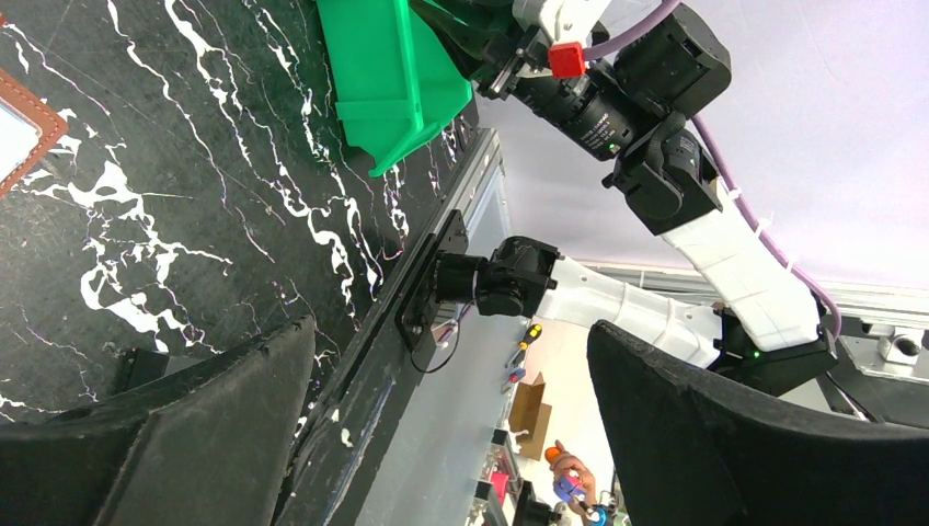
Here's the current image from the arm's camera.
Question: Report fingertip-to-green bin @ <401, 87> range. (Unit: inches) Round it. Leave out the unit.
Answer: 11

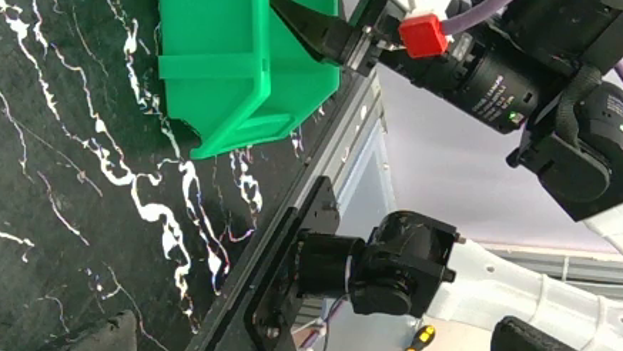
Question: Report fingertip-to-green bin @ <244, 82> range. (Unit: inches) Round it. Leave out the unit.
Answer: 10

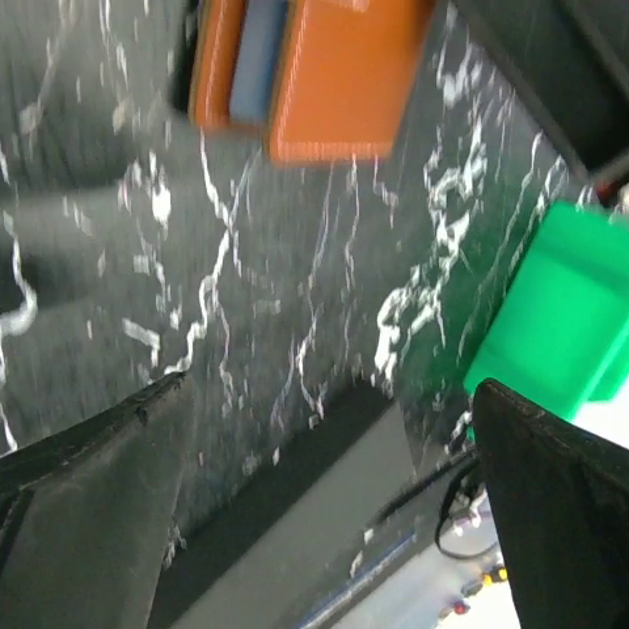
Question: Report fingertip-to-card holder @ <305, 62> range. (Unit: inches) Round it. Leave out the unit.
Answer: 3

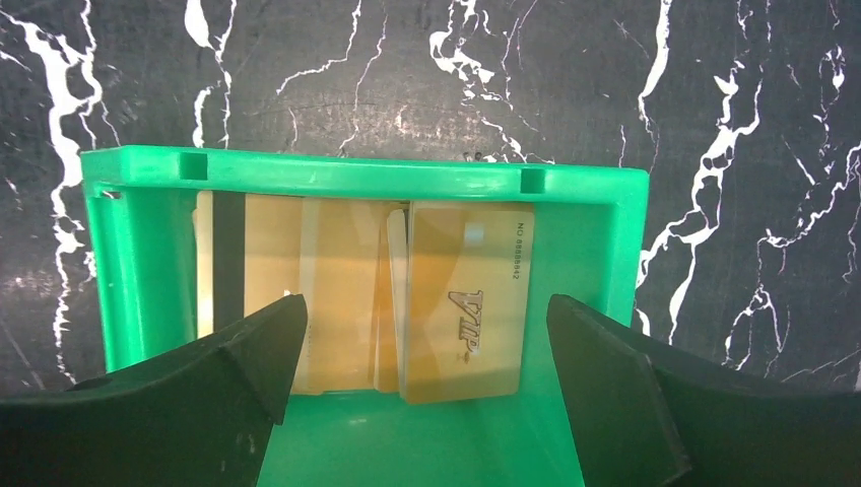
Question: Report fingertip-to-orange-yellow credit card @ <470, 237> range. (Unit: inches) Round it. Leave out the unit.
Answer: 2

